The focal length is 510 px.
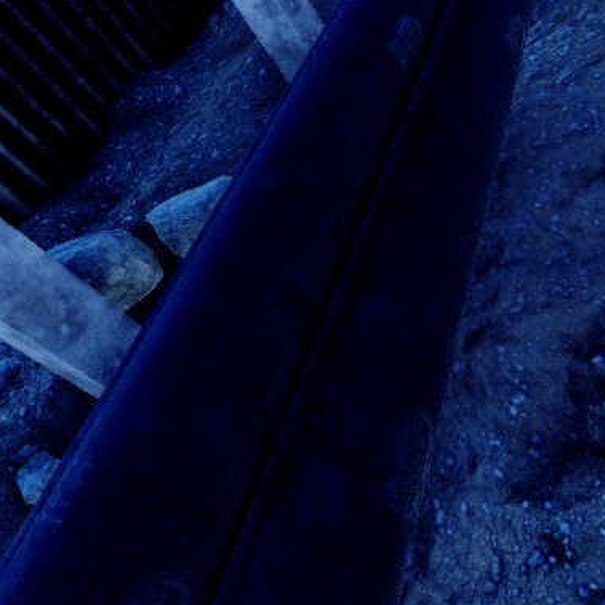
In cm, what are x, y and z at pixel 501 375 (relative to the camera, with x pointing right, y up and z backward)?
(147, -52, -388)

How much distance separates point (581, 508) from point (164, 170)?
21.2ft

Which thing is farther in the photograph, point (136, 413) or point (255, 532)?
point (255, 532)

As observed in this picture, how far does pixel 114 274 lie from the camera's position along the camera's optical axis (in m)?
5.10

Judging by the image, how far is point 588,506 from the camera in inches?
129

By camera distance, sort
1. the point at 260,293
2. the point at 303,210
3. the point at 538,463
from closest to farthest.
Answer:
the point at 260,293 < the point at 303,210 < the point at 538,463

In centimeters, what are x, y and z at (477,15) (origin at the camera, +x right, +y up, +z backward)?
(129, 212, -364)

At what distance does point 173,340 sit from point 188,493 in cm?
56

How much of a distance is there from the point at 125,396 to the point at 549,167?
14.5ft

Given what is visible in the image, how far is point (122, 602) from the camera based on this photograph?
1.59 metres

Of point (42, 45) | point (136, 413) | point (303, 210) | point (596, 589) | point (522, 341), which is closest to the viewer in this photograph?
point (136, 413)

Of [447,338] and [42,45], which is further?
[42,45]

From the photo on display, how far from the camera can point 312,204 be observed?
2355mm

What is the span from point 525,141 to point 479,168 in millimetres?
2509

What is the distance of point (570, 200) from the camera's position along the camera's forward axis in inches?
177

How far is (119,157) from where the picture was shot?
859 cm

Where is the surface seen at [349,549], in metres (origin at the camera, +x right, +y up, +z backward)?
(0.17, -0.90, -1.96)

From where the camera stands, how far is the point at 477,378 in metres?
3.97

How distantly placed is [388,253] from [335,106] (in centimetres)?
83

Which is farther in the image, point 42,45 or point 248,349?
point 42,45

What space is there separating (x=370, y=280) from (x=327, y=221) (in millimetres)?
393

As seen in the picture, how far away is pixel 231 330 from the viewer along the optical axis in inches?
79.0

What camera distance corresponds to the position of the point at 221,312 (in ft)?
6.67
